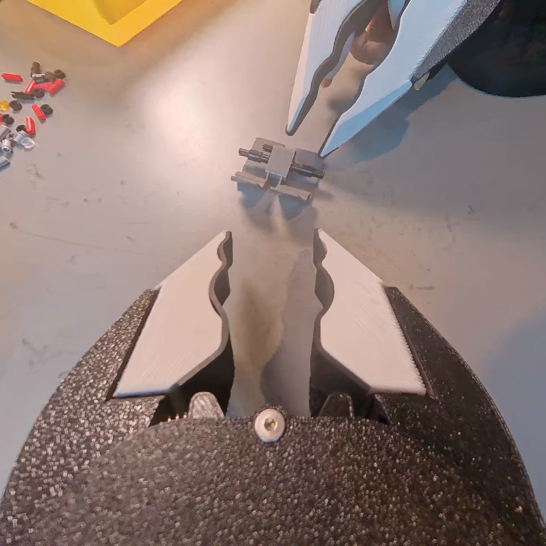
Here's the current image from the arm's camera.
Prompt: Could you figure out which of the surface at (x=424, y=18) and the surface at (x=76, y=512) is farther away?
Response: The surface at (x=424, y=18)

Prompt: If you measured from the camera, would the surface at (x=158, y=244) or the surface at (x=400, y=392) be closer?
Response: The surface at (x=400, y=392)

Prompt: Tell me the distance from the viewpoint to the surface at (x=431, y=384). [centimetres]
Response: 6.5 cm

